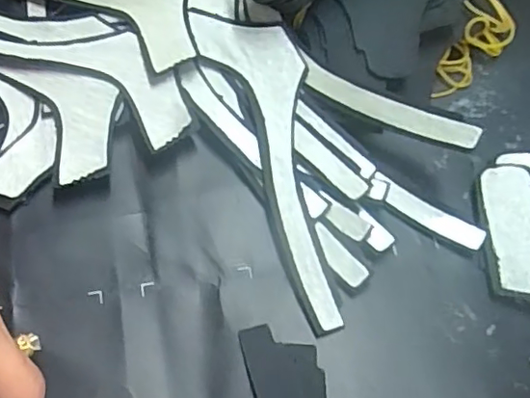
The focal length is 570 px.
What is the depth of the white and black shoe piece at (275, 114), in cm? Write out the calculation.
Endpoints: (200, 12), (338, 330)
True size ~ 17.4 cm
Apparent size = sqrt((338 - 200)**2 + (330 - 12)**2) = 347 px
Distance from the camera = focal length * true size / apparent size = 570 * 17.4 / 347 = 28.6 cm
